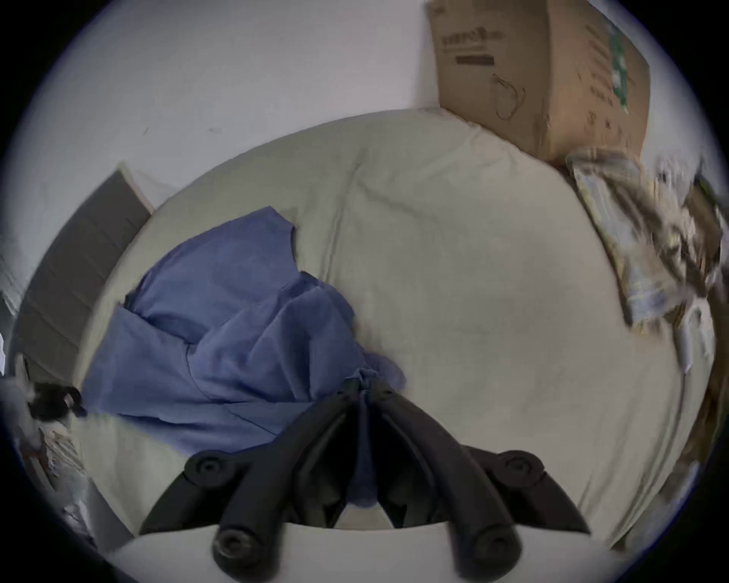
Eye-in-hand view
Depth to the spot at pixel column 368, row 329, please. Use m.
About 0.162 metres from the camera.
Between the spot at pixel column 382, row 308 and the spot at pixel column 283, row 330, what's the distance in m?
About 0.077 metres apart.
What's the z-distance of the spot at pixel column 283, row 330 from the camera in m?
Looks like 0.144 metres.
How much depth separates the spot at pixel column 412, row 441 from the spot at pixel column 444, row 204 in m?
Around 0.174 metres deeper.
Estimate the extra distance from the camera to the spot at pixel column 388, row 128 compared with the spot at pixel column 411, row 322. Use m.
Estimated 0.298 metres.
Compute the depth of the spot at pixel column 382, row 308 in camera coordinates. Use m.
0.170 metres.
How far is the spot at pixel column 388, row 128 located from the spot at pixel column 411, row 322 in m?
Estimated: 0.540 metres.
